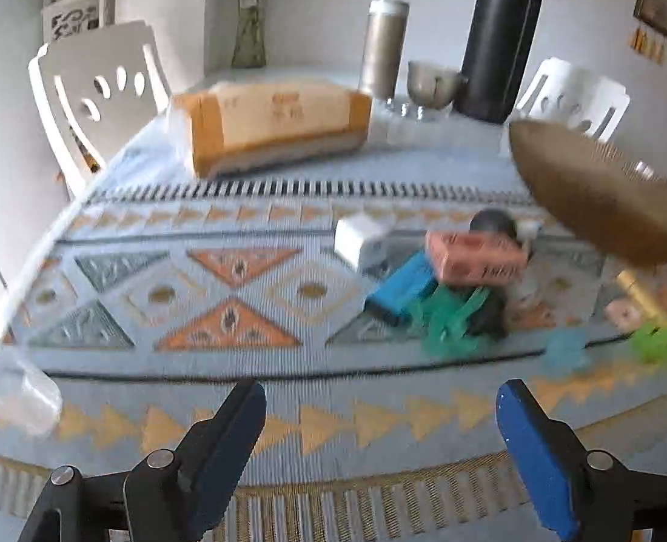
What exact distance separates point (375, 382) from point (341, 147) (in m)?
0.28

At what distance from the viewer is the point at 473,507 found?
0.437ft

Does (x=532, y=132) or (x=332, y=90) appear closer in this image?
(x=332, y=90)

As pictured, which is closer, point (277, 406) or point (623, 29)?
point (277, 406)

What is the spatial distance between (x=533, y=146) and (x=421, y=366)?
1.150 ft

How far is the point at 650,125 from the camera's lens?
1028 mm

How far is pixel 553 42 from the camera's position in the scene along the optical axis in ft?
2.86

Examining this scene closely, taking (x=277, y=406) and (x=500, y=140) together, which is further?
(x=500, y=140)

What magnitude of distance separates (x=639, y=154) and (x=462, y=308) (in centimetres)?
159.2

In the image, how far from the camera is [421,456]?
0.506 feet

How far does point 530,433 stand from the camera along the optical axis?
7.8cm

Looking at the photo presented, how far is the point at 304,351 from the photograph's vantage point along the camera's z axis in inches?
7.87

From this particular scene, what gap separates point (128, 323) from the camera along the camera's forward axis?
20.3cm

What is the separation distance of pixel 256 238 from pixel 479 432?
0.20 meters

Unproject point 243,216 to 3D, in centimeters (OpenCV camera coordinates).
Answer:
(-7.4, -4.5, 29.8)

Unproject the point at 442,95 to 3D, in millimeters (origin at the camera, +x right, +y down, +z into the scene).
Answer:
(189, -320, 600)

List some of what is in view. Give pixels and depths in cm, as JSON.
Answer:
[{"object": "amber bowl", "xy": [600, 199], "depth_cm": 23.4}, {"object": "green clip", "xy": [655, 343], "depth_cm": 18.3}, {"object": "pink box", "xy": [476, 257], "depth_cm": 20.9}, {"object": "tan tissue pack", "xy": [276, 123], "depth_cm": 33.8}, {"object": "small metal bowl", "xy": [433, 84], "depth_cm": 58.3}, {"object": "blue box", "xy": [403, 290], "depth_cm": 22.5}]

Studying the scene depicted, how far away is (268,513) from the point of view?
0.13m
